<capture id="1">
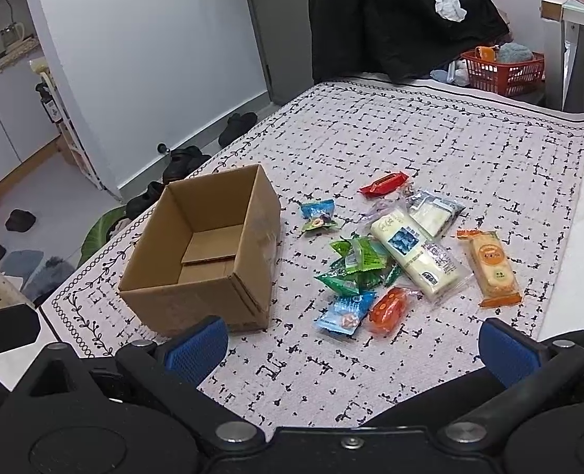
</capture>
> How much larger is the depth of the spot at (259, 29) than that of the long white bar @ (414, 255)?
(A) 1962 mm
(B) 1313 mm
(B) 1313 mm
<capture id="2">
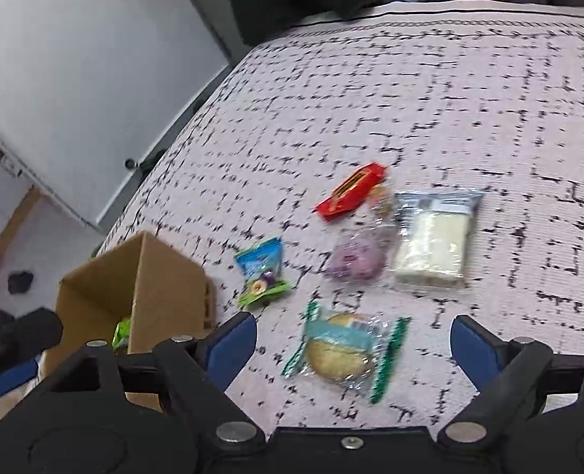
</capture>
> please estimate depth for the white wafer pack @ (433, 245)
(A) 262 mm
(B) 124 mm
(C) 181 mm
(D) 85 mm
(A) 262 mm
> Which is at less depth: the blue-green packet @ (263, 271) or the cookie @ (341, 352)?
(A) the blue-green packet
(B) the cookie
(B) the cookie
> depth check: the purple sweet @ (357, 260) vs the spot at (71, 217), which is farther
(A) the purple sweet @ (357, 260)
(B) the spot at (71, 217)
(B) the spot at (71, 217)
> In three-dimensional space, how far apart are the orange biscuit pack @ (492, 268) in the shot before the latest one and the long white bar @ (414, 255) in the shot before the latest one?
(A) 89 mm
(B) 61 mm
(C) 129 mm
(A) 89 mm
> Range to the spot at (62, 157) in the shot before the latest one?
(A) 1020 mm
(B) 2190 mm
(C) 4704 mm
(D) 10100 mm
(B) 2190 mm
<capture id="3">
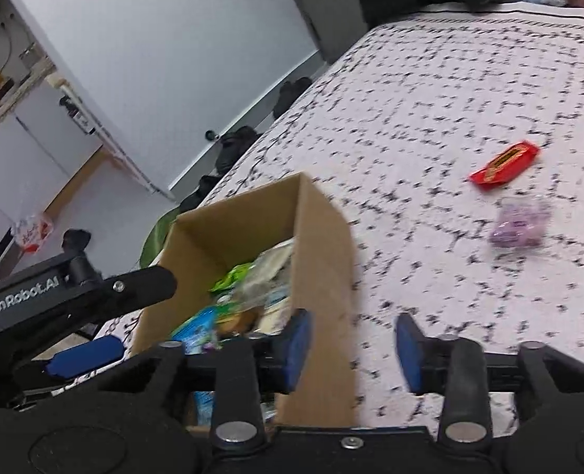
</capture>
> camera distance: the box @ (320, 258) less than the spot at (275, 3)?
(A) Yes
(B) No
(A) Yes
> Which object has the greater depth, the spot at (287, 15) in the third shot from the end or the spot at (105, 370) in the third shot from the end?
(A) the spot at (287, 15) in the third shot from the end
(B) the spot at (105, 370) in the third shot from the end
(A) the spot at (287, 15) in the third shot from the end
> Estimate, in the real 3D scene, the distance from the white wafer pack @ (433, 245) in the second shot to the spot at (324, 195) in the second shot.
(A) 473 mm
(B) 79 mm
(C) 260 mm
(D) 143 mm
(D) 143 mm
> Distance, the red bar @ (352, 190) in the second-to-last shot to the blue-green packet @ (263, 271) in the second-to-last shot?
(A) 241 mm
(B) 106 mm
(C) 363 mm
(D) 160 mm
(B) 106 mm
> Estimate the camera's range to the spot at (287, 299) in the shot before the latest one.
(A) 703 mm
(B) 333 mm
(B) 333 mm
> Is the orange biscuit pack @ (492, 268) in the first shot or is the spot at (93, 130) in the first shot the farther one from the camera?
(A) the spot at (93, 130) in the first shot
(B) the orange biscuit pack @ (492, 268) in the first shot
(A) the spot at (93, 130) in the first shot
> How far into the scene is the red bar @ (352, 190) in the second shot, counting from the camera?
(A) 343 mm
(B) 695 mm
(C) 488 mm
(A) 343 mm
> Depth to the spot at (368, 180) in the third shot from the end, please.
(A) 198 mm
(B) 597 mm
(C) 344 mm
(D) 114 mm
(B) 597 mm
